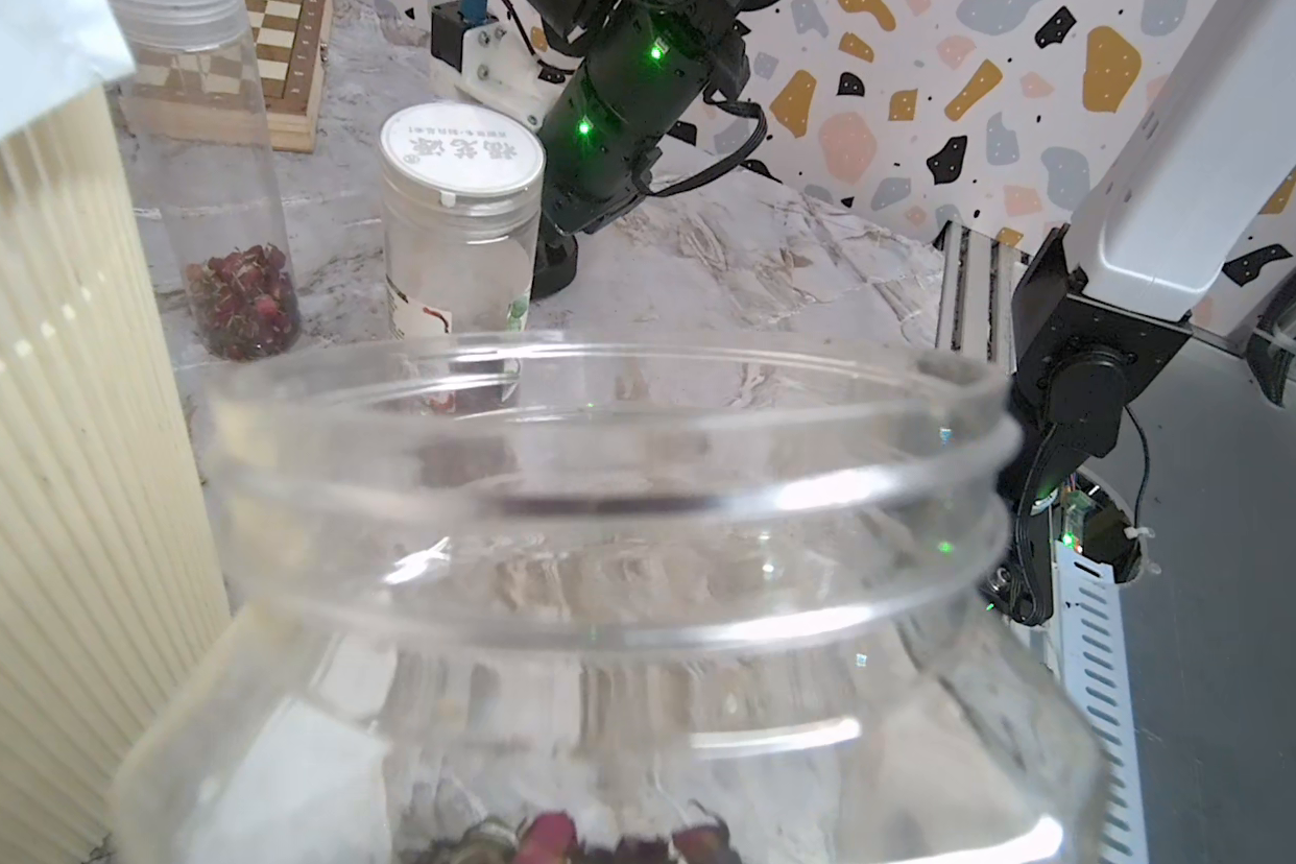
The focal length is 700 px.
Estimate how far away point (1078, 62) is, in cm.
56.1
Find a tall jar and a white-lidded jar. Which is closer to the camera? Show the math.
Tall jar: at (202, 173), depth ≈ 30.7 cm
White-lidded jar: at (460, 156), depth ≈ 27.2 cm
Depths: 27.2 < 30.7
Answer: white-lidded jar
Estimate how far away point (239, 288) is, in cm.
35.5
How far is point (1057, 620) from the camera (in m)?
0.416
